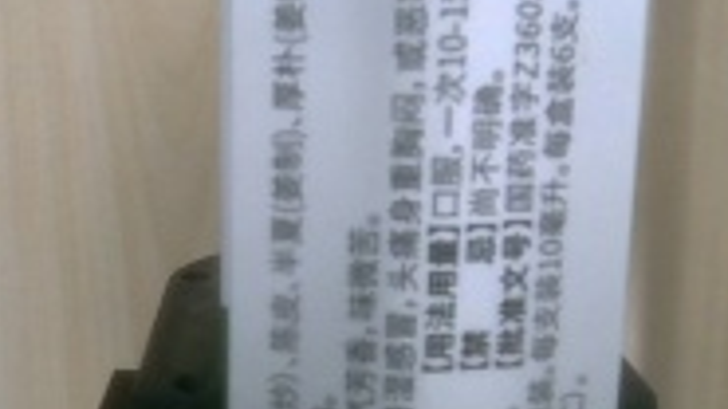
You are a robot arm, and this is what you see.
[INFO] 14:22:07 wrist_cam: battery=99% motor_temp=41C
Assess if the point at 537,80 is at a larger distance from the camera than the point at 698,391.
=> nope
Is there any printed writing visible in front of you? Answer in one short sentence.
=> Yes, there is printed writing in view.
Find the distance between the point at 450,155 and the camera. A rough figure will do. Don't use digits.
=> sixty-two millimetres
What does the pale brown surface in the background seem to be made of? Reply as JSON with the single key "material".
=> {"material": "wood"}
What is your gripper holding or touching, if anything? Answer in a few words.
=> Apparently a white printed box
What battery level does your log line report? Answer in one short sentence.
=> The log line reports a battery level of 99%.
